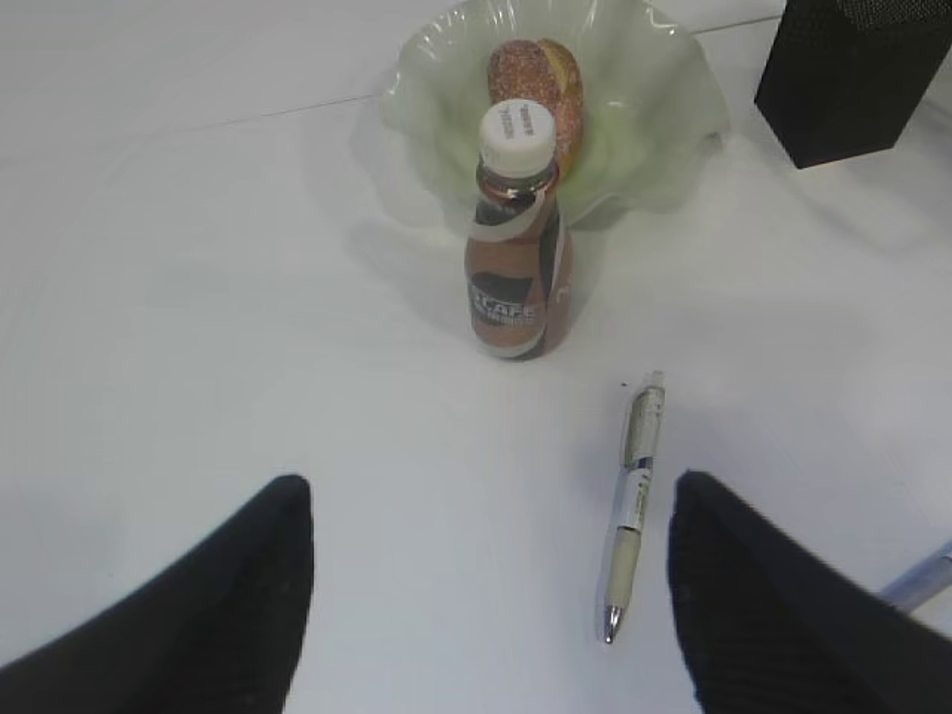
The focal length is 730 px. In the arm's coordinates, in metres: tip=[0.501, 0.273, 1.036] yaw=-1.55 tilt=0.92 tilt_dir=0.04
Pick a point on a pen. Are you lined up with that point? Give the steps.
Pen: at (643, 424)
Going straight down, the gripper lands at: (495, 693)
Offset right in the image ≈ 0.082 m
Offset up in the image ≈ 0.131 m
Image right, in the arm's axes = (cos(yaw), sin(yaw)) = (cos(-1.55), sin(-1.55)) = (0.021, -1.000)
Image up, in the arm's axes = (-sin(yaw), cos(yaw)) = (1.000, 0.021)
Move = offset right × image right + offset up × image up = 0.082 × (0.021, -1.000) + 0.131 × (1.000, 0.021) = (0.133, -0.079) m
Goal = tip + move = (0.501, 0.273) + (0.133, -0.079) = (0.634, 0.194) m
Distance to move = √(0.133² + (-0.079)²) = 0.155 m
Lined up (within 0.02 m)? 0.155 ≥ 0.02, so no
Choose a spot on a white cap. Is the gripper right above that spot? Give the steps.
White cap: at (516, 130)
Going straight down, the gripper lands at: (495, 693)
Offset right in the image ≈ 0.011 m
Offset up in the image ≈ 0.196 m
Image right, in the arm's axes = (cos(yaw), sin(yaw)) = (cos(-1.55), sin(-1.55)) = (0.021, -1.000)
Image up, in the arm's axes = (-sin(yaw), cos(yaw)) = (1.000, 0.021)
Move = offset right × image right + offset up × image up = 0.011 × (0.021, -1.000) + 0.196 × (1.000, 0.021) = (0.196, -0.007) m
Goal = tip + move = (0.501, 0.273) + (0.196, -0.007) = (0.697, 0.266) m
Distance to move = √(0.196² + (-0.007)²) = 0.196 m
Lined up (within 0.02 m)? 0.196 ≥ 0.02, so no
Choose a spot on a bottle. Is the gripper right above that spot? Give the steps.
Bottle: at (521, 244)
Going straight down, the gripper lands at: (495, 693)
Offset right in the image ≈ 0.015 m
Offset up in the image ≈ 0.180 m
Image right, in the arm's axes = (cos(yaw), sin(yaw)) = (cos(-1.55), sin(-1.55)) = (0.021, -1.000)
Image up, in the arm's axes = (-sin(yaw), cos(yaw)) = (1.000, 0.021)
Move = offset right × image right + offset up × image up = 0.015 × (0.021, -1.000) + 0.180 × (1.000, 0.021) = (0.180, -0.011) m
Goal = tip + move = (0.501, 0.273) + (0.180, -0.011) = (0.681, 0.262) m
Distance to move = √(0.180² + (-0.011)²) = 0.180 m
Lined up (within 0.02 m)? 0.180 ≥ 0.02, so no
